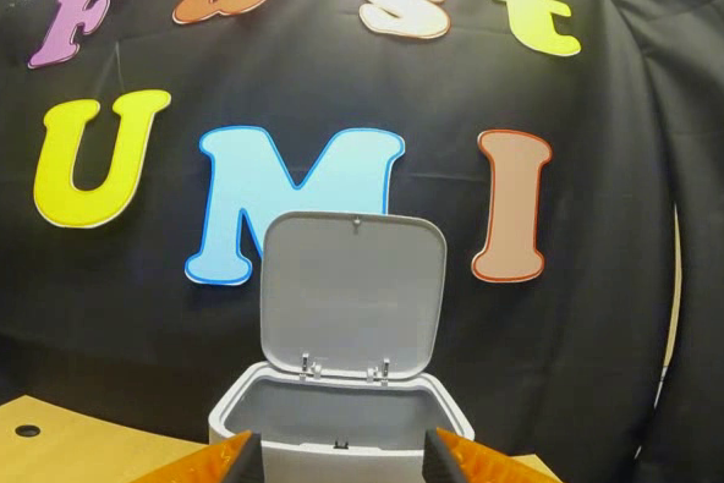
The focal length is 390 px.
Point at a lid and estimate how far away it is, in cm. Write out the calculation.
Pixel: (352, 263)
Edges: (261, 290), (440, 300)
Apparent size = sqrt((440 - 261)^2 + (300 - 290)^2) = 179 px
True size ≈ 19.2 cm
Distance = focal length * true size / apparent size = 390 * 19.2 / 179 = 41.8 cm
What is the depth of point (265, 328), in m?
0.417
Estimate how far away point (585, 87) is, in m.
0.596
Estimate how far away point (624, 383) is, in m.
0.591
